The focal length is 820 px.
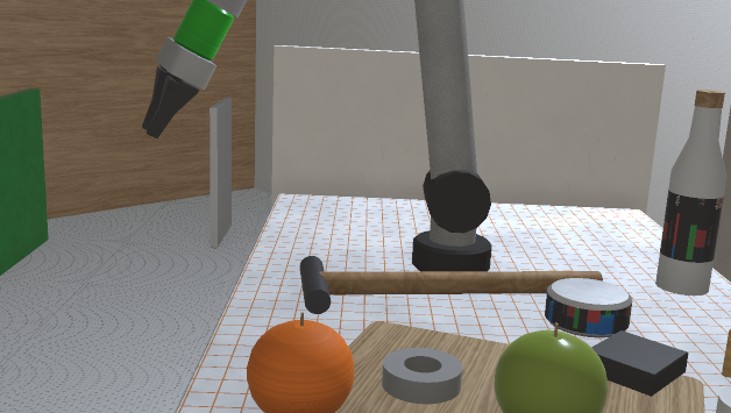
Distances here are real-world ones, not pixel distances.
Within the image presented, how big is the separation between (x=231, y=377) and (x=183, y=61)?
0.377 metres

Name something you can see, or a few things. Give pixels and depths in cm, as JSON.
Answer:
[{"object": "can", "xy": [588, 307], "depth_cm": 79.1}, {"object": "bottle", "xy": [694, 204], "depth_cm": 90.5}, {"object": "box", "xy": [640, 362], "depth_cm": 69.9}]

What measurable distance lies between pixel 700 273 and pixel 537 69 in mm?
465

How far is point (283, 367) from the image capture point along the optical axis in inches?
22.95

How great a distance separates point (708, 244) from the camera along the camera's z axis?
917 mm

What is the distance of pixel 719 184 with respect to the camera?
0.901 metres

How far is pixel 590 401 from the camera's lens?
57.5cm

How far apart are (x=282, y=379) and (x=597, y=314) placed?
35.3 centimetres

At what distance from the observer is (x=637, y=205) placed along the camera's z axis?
1.320 meters

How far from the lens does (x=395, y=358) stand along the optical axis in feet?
2.265

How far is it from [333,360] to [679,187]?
51.2 centimetres

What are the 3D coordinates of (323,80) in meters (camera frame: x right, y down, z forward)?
(-0.066, -0.195, 1.275)

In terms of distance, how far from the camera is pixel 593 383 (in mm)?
578

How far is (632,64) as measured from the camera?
4.148 ft

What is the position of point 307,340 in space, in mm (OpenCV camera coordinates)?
(-42, 97, 594)
